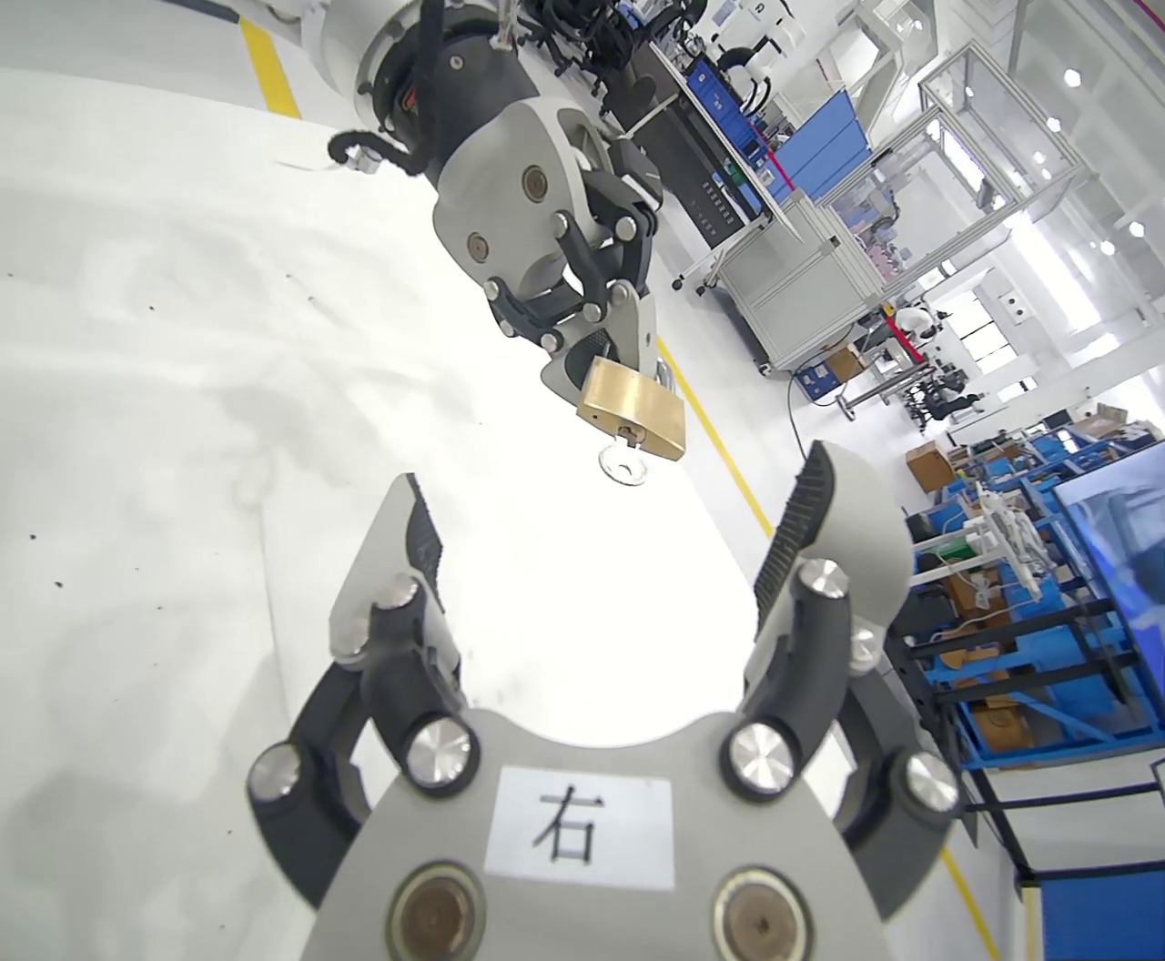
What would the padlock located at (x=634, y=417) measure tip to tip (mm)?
I make the padlock located at (x=634, y=417) about 46 millimetres.
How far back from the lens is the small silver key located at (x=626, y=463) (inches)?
Somewhere near 18.8 inches.
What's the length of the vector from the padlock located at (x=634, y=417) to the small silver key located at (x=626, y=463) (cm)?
Roughly 31.2 centimetres in a straight line.
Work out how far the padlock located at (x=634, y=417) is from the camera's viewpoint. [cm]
Close to 16.8 centimetres.
